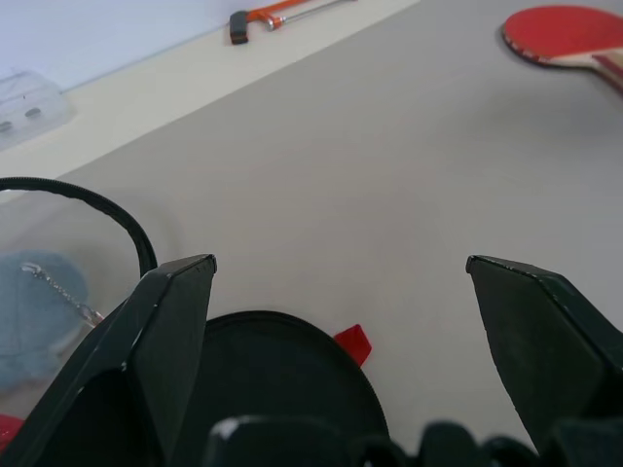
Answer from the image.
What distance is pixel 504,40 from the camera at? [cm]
44.6 centimetres
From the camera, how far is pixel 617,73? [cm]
37.2 centimetres
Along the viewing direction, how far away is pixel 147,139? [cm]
38.1 centimetres
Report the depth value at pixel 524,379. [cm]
7.5 centimetres
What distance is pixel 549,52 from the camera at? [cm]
41.3 centimetres
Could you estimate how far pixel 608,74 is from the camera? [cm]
37.5 centimetres
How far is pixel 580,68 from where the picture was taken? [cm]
39.2 centimetres
